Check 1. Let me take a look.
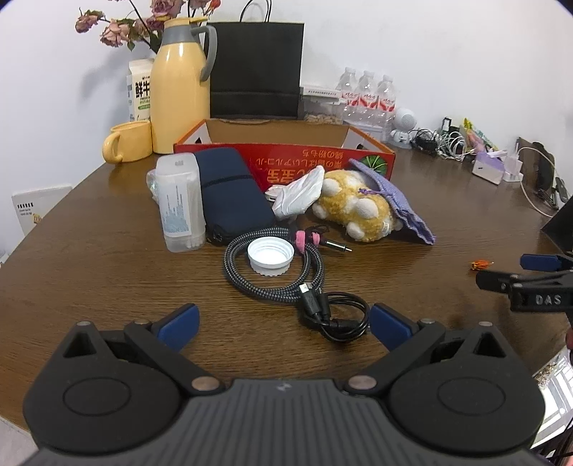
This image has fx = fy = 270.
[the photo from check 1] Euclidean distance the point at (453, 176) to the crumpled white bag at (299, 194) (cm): 53.8
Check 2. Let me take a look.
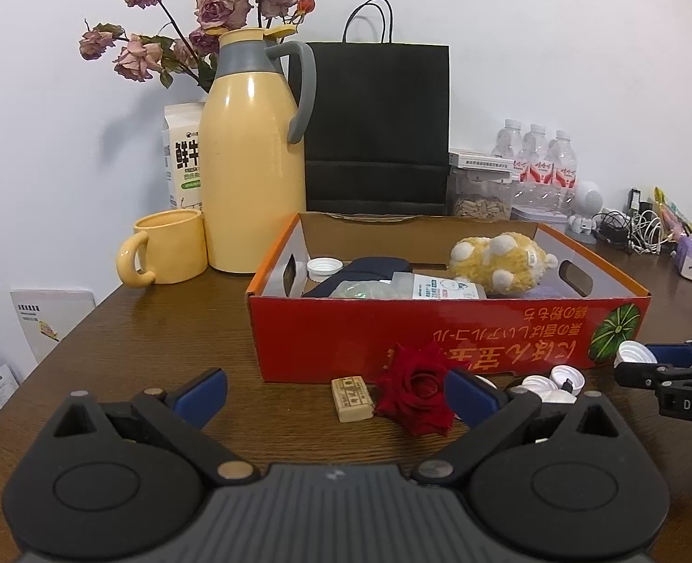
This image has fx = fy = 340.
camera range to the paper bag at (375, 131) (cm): 49.6
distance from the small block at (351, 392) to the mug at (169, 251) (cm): 29.4
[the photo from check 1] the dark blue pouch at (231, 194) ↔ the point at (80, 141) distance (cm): 82.6
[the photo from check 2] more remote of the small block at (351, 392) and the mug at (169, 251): mug
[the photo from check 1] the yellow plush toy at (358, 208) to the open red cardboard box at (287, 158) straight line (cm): 14.5
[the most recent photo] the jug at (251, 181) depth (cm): 37.5
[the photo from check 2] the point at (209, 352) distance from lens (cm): 26.9
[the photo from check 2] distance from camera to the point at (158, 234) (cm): 36.3
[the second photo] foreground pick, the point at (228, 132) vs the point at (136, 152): point at (228, 132)
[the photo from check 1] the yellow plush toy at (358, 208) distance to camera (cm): 26.5
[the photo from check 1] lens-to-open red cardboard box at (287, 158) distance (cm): 36.1
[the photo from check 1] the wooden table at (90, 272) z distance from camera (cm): 21.5
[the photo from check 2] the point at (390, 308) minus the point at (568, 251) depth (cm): -13.8
